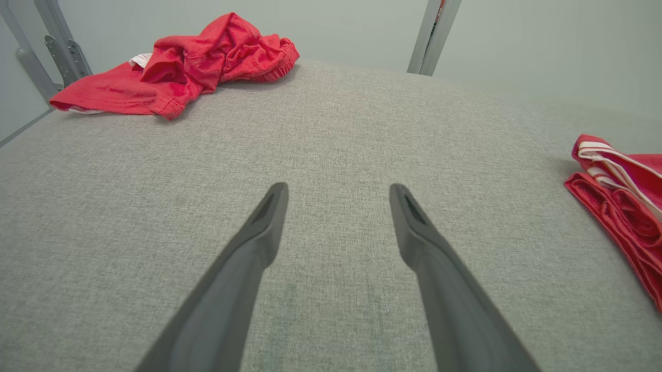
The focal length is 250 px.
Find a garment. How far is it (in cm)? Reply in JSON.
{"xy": [228, 55], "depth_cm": 27.5}
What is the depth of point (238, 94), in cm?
28.4
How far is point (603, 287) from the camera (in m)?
0.167
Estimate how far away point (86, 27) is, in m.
0.661
